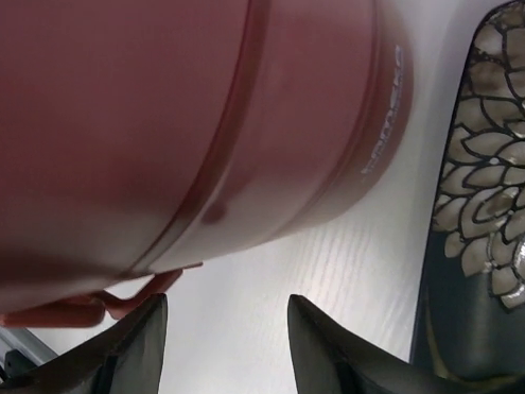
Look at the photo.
With the gripper as reference, the black flower-patterned plate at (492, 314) sits to the right.
The black flower-patterned plate lies ahead of the gripper tips, along the gripper axis, by 1.8 centimeters.
